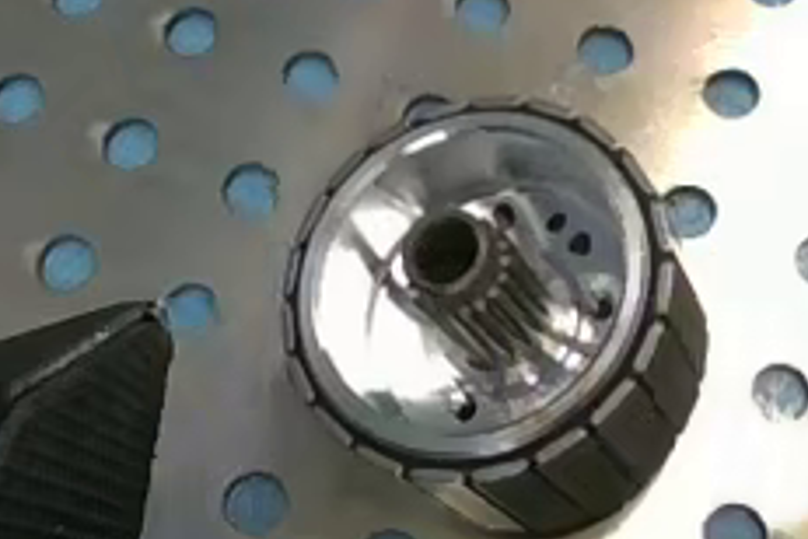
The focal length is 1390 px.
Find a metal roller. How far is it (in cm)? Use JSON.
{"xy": [487, 365], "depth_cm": 14.4}
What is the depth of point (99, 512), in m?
0.088
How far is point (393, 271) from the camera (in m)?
0.150
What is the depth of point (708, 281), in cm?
16.4
